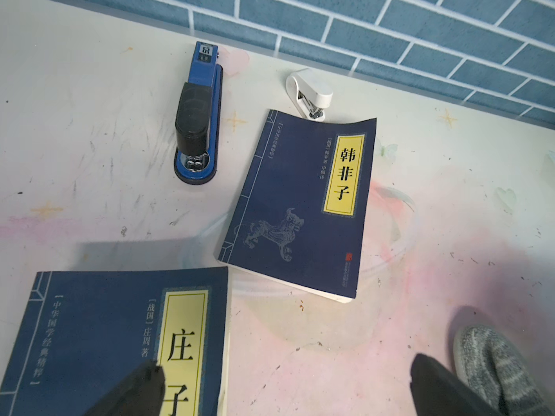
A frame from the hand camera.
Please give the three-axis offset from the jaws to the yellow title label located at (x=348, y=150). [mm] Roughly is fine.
68 millimeters right, then 14 millimeters up, then 225 millimeters forward
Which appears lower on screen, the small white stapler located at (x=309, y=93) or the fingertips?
the fingertips
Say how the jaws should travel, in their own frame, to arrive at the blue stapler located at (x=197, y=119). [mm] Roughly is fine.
77 millimeters left, then 53 millimeters up, then 173 millimeters forward
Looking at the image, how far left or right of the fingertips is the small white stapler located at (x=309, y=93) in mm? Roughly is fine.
26 millimeters right
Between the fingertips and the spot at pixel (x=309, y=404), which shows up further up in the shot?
the fingertips
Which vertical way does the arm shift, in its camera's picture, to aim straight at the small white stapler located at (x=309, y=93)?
up
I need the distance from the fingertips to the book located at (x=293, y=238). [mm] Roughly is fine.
164 millimeters
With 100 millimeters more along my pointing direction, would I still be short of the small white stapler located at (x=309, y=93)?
yep
